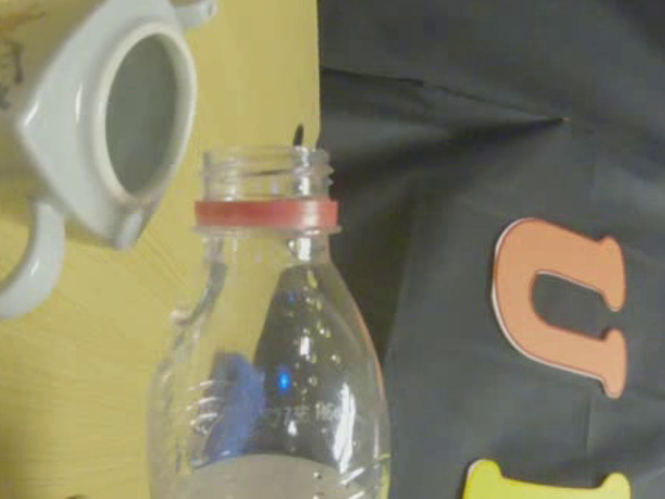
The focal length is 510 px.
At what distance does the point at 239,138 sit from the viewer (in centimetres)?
52.4

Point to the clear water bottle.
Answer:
[270,425]

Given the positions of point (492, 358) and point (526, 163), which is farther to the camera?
point (526, 163)

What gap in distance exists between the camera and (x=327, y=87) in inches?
40.55

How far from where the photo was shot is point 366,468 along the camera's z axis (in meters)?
0.091

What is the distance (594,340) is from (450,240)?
31.8cm

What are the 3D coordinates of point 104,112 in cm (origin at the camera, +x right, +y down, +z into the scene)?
(-5.2, -3.8, 10.3)

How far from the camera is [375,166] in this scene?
0.905 meters

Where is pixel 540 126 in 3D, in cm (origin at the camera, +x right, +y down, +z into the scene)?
(47.9, -33.1, 104.4)

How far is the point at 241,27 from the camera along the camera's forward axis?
1.502ft

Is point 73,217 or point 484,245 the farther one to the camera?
point 484,245

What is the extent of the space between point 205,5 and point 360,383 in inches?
6.19

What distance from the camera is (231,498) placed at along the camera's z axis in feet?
0.270

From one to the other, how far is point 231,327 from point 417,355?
0.620 metres

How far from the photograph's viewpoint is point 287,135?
758 millimetres

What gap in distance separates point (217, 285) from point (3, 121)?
0.200 ft

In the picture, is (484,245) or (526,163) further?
(526,163)

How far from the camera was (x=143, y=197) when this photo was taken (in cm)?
13.7
